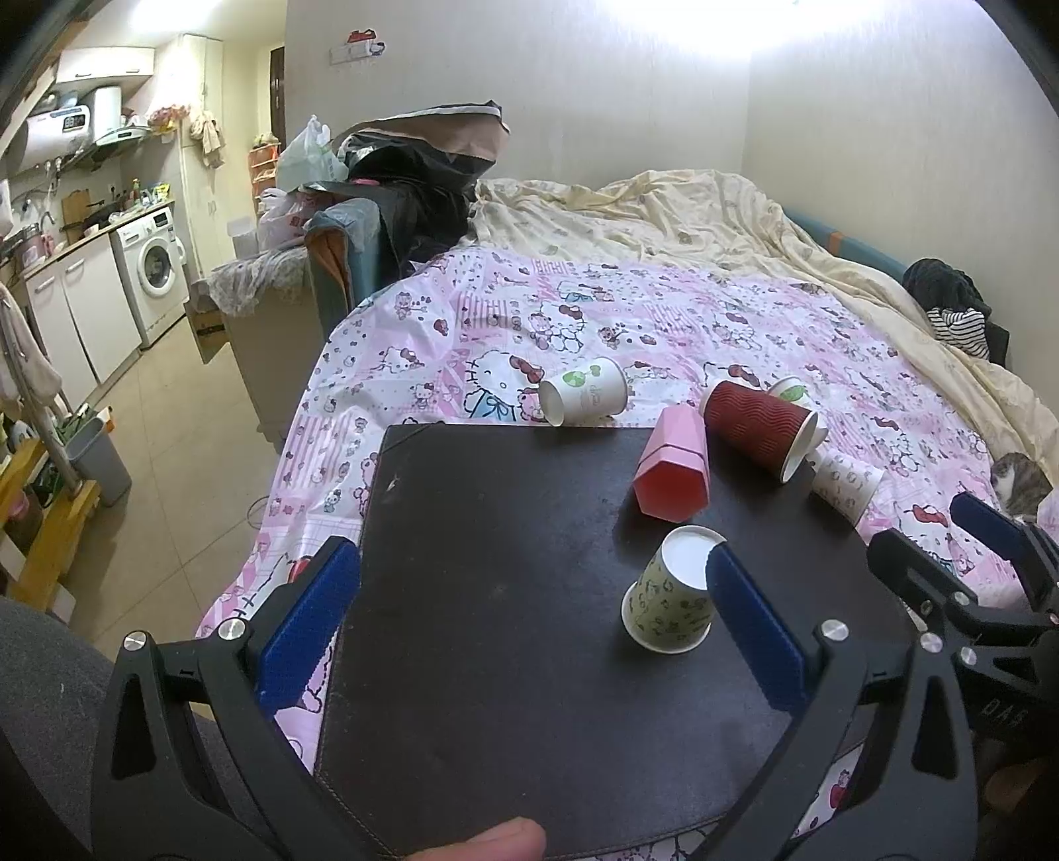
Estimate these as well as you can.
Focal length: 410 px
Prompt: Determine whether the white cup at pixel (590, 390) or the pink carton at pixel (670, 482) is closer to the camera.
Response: pink carton

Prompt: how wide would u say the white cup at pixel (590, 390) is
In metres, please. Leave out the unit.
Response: 0.060

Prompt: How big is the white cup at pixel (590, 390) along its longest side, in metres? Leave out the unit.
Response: 0.098

